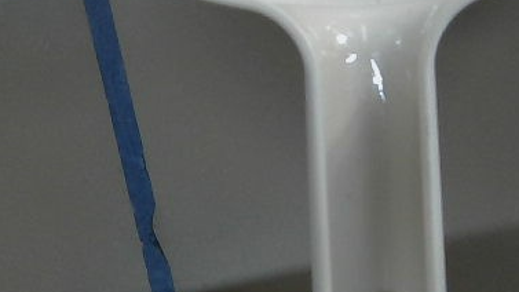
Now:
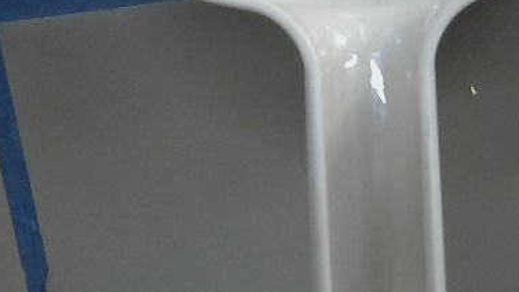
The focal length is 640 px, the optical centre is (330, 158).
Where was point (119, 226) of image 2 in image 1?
[221, 160]
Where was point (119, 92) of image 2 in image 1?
[219, 32]
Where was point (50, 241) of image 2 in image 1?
[156, 177]
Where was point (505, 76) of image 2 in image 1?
out of view
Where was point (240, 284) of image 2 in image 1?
hidden
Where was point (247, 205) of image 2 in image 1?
hidden
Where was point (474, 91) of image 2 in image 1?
out of view
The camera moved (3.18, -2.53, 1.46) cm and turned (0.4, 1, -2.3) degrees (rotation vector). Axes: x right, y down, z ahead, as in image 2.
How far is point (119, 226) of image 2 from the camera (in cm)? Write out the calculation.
In image 1: (221, 160)
Lens distortion: small
Without the rotation = (221, 160) rotated by (-0.4, -1, 2.3) degrees = (209, 160)
Disparity in x = 209 - 119 = 90 px
Pixels from centre = 209 - 330 = -121 px
Depth = (focal length × move right - pixels from centre × move ahead) / disparity = (640 × 3.18 - (-121) × 1.46) / 90 = (2035.2 - (-176.66)) / 90 = 2211.86 / 90 = 24.6 cm
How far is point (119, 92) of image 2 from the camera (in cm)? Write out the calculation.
In image 1: (219, 32)
Lens distortion: small
Without the rotation = (219, 32) rotated by (-0.4, -1, 2.3) degrees = (213, 32)
Disparity in x = 213 - 119 = 94 px
Pixels from centre = 213 - 330 = -117 px
Depth = (focal length × move right - pixels from centre × move ahead) / disparity = (640 × 3.18 - (-117) × 1.46) / 94 = (2035.2 - (-170.82)) / 94 = 2206.02 / 94 = 23.5 cm
